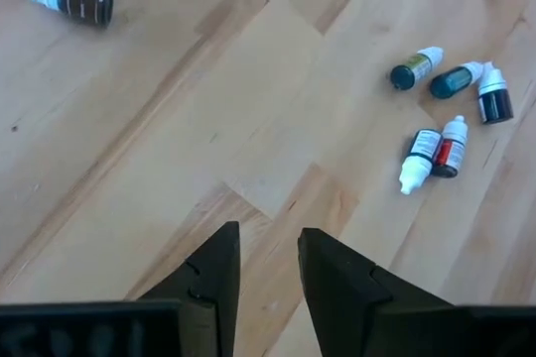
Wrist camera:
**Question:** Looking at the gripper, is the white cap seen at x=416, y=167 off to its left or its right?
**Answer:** Right.

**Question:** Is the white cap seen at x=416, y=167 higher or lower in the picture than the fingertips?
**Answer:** Higher.

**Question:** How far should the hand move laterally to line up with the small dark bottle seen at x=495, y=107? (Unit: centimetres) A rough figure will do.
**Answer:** Right: 19cm.

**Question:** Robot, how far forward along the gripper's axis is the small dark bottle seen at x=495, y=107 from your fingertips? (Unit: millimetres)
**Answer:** 157mm.

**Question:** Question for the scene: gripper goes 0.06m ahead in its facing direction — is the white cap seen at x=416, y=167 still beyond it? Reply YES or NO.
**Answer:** YES.

